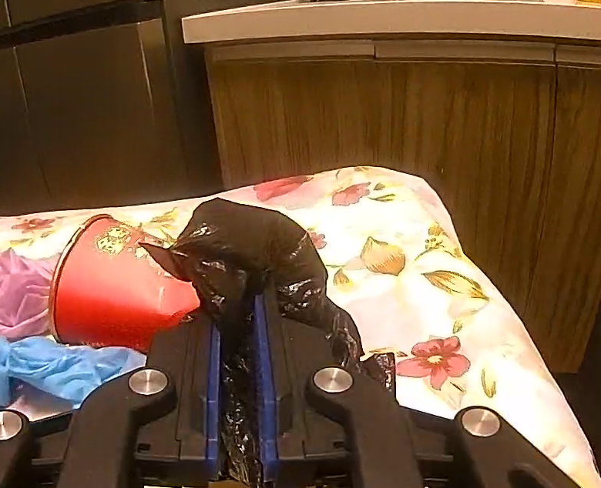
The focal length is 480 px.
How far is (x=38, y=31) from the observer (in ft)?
2.50

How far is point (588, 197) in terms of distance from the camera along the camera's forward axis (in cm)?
68.5

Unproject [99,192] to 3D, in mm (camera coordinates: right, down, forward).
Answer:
(-405, -99, 901)

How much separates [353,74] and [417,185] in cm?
37.1

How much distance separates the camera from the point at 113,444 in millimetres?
63

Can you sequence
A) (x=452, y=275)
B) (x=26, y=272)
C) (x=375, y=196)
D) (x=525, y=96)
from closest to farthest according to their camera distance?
(x=26, y=272), (x=452, y=275), (x=375, y=196), (x=525, y=96)

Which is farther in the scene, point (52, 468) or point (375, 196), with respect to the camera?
point (375, 196)

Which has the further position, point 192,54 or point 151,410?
point 192,54

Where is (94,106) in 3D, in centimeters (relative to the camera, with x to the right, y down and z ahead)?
(-38.0, -25.0, 79.5)

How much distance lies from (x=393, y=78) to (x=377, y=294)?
51.0 cm

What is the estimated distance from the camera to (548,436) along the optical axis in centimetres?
19.1

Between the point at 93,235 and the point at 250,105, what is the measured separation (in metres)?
0.64

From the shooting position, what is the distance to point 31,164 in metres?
0.95

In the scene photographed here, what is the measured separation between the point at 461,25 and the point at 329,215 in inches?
16.41

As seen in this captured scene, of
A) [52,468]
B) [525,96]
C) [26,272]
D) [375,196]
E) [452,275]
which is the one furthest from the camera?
[525,96]

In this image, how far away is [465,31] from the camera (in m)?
0.62

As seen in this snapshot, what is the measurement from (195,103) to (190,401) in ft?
2.76

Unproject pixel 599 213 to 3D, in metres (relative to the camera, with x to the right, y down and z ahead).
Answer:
(0.507, -0.031, 0.691)

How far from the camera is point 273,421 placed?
7.5 centimetres

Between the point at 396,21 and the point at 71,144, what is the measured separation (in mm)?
664

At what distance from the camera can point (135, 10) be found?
67.5cm

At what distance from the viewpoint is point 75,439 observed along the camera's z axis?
6.3 cm
